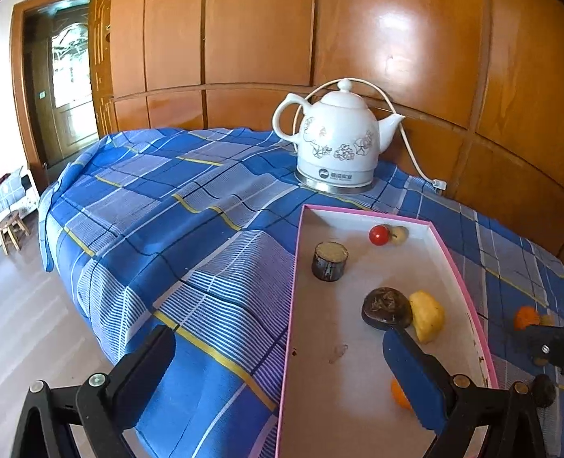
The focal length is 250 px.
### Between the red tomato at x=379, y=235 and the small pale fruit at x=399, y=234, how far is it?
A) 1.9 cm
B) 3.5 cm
B

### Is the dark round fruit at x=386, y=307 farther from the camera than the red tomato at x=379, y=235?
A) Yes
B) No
B

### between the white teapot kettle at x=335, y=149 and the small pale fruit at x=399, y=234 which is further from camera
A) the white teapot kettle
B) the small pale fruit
A

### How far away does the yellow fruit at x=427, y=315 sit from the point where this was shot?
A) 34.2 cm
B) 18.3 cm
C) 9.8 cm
B

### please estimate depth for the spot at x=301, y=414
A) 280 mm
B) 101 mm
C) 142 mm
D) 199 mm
C

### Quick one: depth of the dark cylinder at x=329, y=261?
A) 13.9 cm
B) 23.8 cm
B

